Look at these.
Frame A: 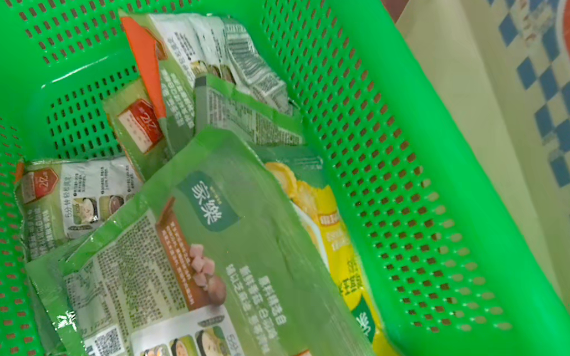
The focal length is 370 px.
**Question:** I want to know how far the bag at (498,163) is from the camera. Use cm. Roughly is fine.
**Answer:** 22

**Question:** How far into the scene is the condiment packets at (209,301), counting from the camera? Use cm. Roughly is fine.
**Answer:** 17

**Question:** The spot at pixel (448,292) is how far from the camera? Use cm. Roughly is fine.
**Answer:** 22

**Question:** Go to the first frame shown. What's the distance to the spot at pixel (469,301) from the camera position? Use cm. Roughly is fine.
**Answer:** 21

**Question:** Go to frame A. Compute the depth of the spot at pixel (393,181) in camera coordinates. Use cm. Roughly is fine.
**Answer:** 23

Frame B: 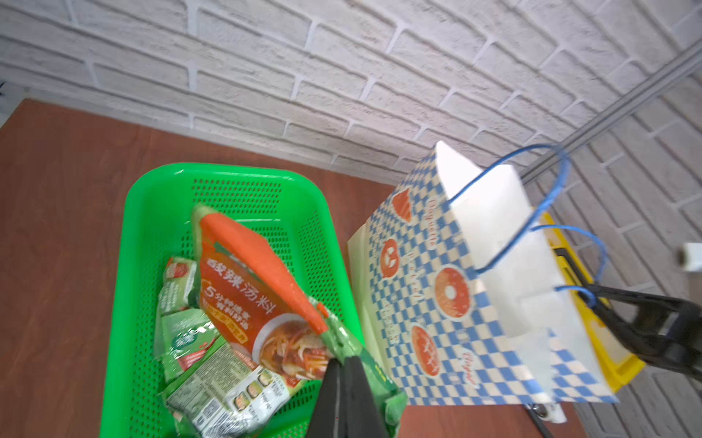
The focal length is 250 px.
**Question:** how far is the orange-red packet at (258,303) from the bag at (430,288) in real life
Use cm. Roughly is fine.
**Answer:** 22

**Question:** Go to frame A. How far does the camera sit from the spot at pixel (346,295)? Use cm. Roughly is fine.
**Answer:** 24

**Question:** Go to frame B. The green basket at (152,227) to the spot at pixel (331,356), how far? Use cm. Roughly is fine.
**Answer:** 34

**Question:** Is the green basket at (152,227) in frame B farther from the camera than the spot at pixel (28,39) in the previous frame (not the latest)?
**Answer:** yep

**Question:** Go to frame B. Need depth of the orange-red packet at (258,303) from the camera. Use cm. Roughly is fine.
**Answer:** 11

